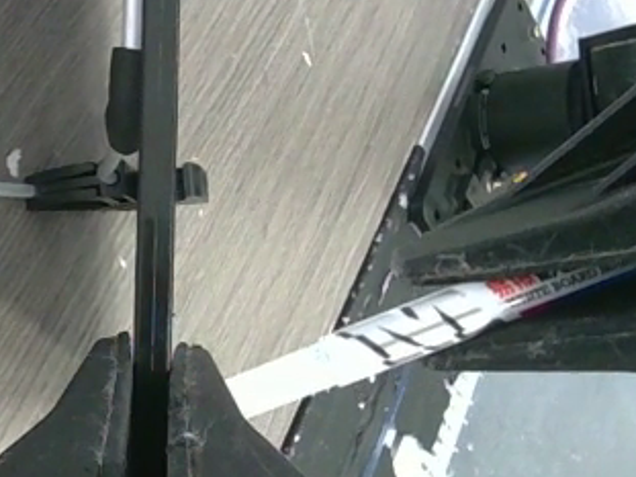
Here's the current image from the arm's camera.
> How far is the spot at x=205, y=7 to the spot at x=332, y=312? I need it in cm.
16.4 cm
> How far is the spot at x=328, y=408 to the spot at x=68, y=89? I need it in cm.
21.1 cm
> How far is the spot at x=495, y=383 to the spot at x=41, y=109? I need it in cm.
36.4 cm
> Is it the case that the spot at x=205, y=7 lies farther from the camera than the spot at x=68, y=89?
yes
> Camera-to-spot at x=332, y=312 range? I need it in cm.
45.8 cm
